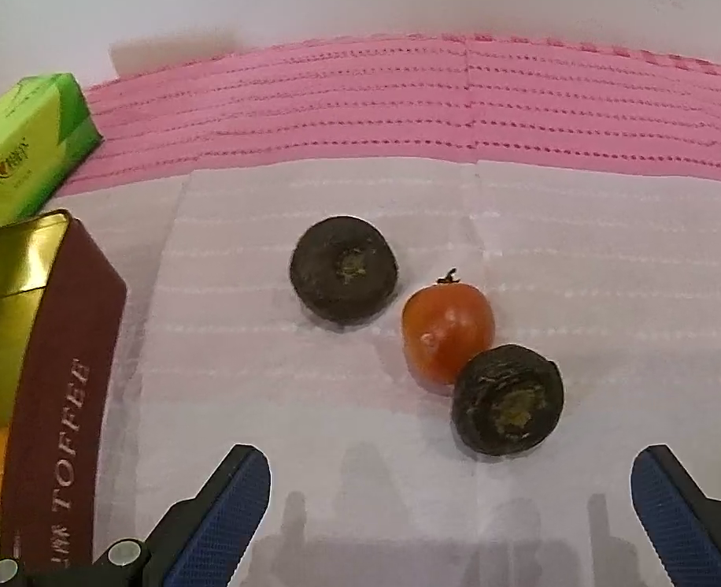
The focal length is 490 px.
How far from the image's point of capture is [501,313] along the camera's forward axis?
18.1cm

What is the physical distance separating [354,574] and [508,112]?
0.793 ft

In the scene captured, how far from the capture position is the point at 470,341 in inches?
5.99

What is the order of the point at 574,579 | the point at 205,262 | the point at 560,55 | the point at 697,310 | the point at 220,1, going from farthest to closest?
the point at 220,1
the point at 560,55
the point at 205,262
the point at 697,310
the point at 574,579

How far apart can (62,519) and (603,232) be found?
25.2 centimetres

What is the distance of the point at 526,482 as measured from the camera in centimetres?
14.3

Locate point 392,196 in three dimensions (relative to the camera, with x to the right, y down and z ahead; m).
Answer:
(0.014, -0.045, 0.226)

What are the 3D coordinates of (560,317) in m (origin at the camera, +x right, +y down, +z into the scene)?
(0.077, 0.009, 0.176)

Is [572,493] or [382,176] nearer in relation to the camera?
[572,493]

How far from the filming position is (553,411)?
138mm

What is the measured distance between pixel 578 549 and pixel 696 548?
0.244ft

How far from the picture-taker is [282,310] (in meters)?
0.197

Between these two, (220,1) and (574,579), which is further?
(220,1)

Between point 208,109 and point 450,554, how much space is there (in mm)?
295

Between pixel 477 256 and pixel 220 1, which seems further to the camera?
pixel 220 1

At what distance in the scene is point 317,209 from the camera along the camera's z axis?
228mm

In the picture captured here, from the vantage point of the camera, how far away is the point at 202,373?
0.186 m

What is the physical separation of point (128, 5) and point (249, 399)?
1.121 ft

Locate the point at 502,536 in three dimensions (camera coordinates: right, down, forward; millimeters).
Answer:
(42, 77, 135)

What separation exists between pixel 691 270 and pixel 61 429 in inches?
10.53

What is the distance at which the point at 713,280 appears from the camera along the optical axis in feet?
0.572

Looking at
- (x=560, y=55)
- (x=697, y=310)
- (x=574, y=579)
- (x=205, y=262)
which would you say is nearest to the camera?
(x=574, y=579)

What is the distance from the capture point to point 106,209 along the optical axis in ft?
0.852
